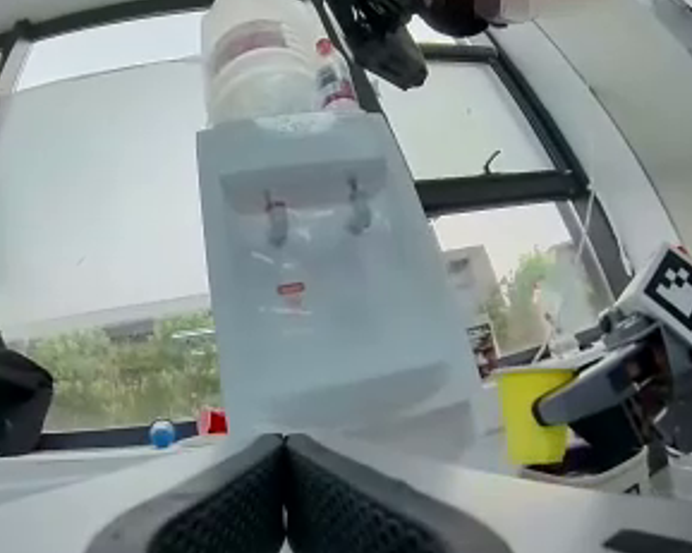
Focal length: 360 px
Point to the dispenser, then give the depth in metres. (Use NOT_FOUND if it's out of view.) (x=307, y=286), 0.45 meters
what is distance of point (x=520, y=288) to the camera 1.32 meters.
